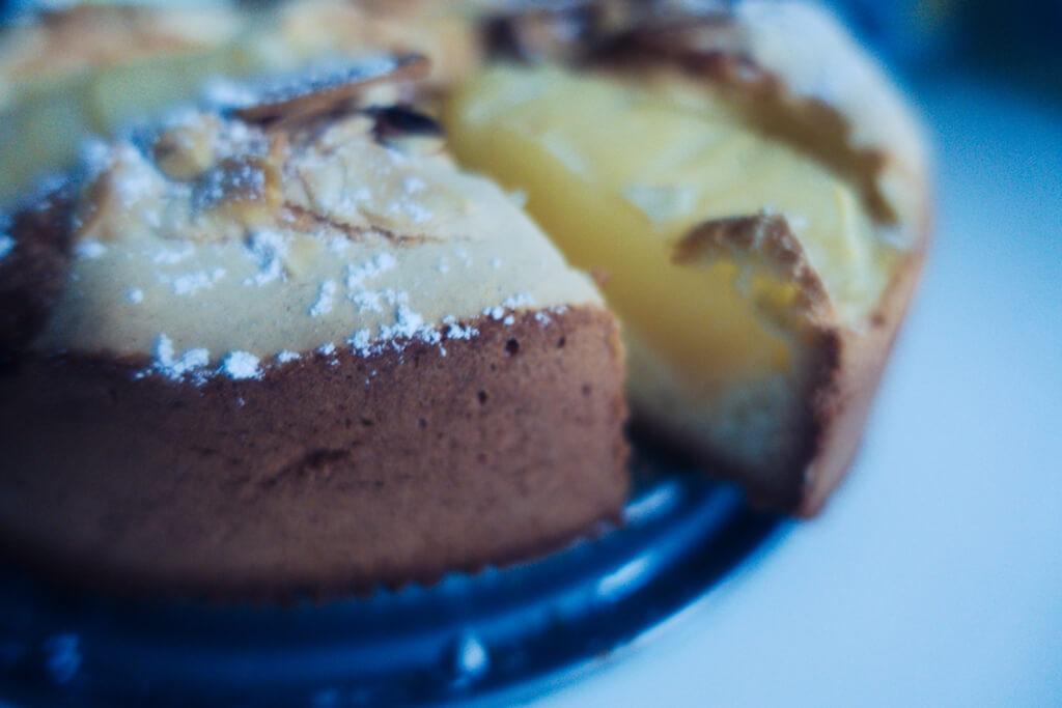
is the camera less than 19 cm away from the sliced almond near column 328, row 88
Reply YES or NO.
YES
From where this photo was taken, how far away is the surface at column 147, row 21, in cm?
12.7 cm
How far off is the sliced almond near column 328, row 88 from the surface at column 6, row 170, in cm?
3.5 cm
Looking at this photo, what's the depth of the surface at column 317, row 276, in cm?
9.9 cm
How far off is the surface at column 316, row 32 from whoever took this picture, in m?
0.131 m
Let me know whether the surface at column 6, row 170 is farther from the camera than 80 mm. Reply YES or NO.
YES
